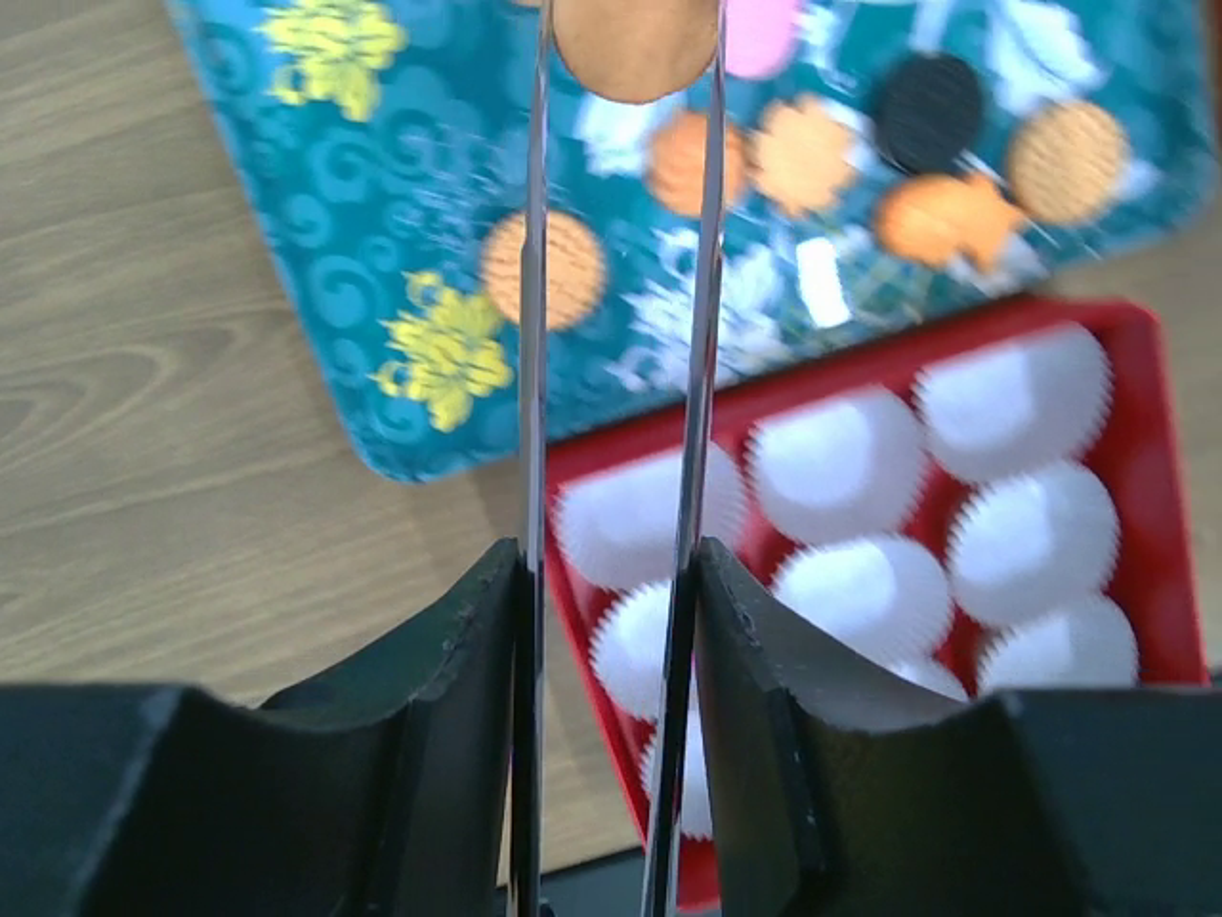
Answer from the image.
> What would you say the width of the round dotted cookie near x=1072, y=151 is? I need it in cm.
~5 cm
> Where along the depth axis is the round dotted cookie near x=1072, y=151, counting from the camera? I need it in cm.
~30 cm
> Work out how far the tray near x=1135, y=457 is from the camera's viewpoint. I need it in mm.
~308 mm
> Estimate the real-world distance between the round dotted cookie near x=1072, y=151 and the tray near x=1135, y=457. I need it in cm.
~13 cm
